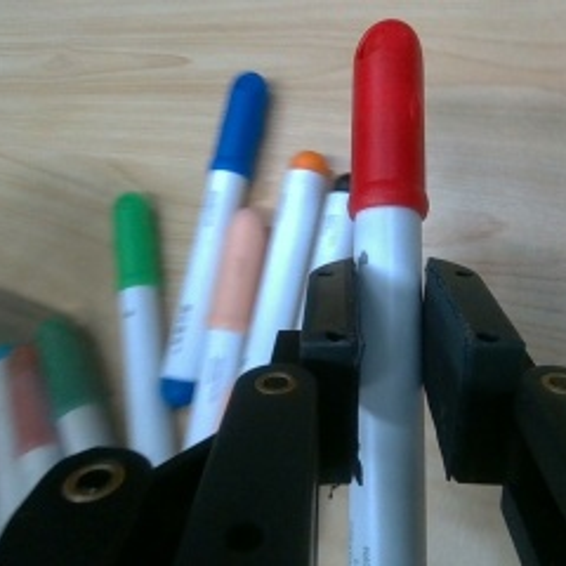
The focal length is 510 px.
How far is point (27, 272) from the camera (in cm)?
25.3
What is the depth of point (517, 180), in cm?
16.8
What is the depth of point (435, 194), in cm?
17.8
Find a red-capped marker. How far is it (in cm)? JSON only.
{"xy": [387, 222], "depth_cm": 9.7}
